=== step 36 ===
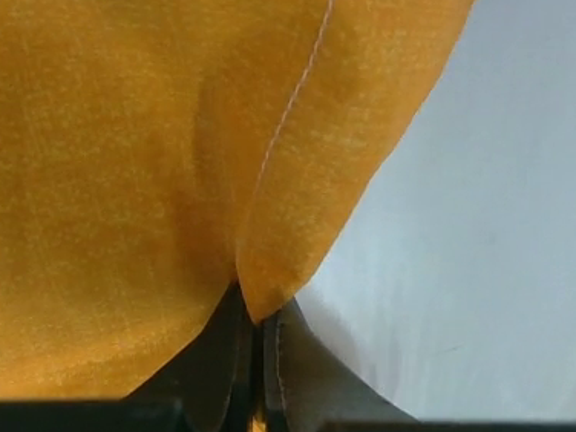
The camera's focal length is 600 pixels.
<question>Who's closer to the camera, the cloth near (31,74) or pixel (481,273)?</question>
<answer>cloth near (31,74)</answer>
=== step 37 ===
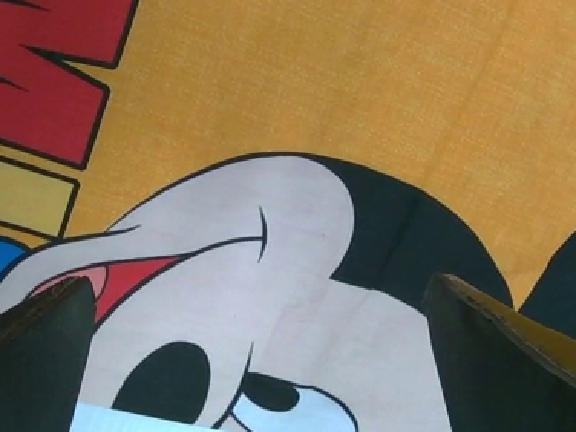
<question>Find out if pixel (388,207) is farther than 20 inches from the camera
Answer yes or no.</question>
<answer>No</answer>
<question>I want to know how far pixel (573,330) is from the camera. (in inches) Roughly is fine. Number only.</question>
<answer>13</answer>
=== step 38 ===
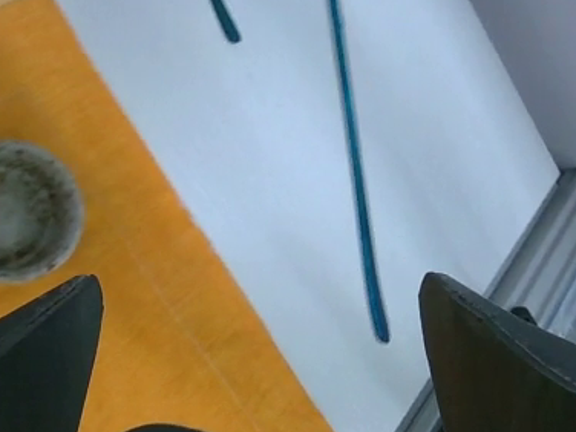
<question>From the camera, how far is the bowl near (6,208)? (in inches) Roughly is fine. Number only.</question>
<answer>12</answer>
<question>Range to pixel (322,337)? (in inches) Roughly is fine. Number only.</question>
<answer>18</answer>
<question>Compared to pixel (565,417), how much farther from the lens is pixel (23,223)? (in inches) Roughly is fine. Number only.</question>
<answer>10</answer>
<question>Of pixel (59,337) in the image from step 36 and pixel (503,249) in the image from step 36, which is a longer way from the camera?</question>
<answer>pixel (503,249) in the image from step 36</answer>
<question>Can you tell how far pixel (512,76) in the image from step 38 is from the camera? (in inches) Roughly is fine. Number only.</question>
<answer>27</answer>
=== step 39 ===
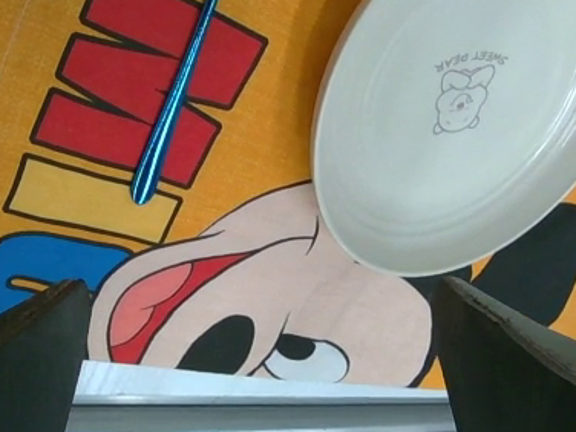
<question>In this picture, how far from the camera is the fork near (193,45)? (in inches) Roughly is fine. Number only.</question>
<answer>9</answer>
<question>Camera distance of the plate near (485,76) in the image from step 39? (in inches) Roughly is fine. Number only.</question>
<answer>12</answer>
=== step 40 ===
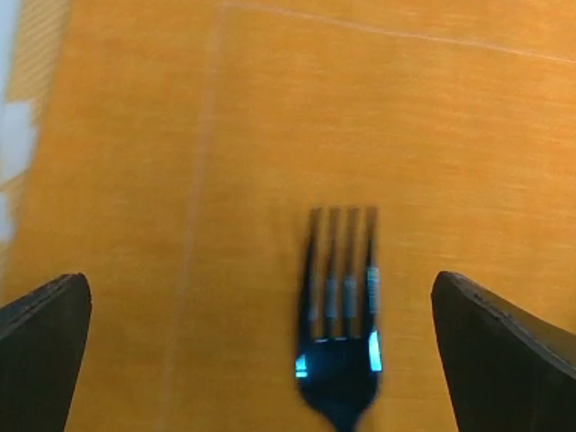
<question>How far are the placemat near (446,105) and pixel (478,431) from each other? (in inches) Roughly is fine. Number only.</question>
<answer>4</answer>
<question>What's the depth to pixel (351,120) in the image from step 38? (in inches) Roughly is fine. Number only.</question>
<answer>19</answer>
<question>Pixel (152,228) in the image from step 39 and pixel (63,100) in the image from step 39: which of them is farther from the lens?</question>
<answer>pixel (152,228) in the image from step 39</answer>
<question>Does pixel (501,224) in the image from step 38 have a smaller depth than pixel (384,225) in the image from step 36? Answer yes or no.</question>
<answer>No</answer>
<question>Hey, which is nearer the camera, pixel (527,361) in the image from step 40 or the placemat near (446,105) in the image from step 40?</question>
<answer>pixel (527,361) in the image from step 40</answer>
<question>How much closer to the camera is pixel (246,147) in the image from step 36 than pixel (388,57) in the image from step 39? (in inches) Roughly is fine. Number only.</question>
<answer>6</answer>
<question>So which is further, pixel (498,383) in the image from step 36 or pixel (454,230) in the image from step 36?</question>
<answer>pixel (498,383) in the image from step 36</answer>
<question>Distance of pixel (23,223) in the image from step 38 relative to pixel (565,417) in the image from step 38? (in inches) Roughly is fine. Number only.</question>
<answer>12</answer>
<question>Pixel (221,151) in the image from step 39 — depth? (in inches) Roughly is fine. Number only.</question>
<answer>11</answer>
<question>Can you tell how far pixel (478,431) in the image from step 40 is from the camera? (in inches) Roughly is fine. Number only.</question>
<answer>5</answer>
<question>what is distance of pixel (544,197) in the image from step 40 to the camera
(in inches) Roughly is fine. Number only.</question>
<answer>8</answer>
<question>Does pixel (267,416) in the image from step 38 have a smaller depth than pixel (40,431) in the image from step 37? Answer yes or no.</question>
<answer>No</answer>
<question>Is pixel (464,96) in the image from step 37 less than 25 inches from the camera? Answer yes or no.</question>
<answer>Yes</answer>
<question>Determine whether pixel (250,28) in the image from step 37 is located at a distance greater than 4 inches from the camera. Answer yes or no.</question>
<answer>Yes</answer>
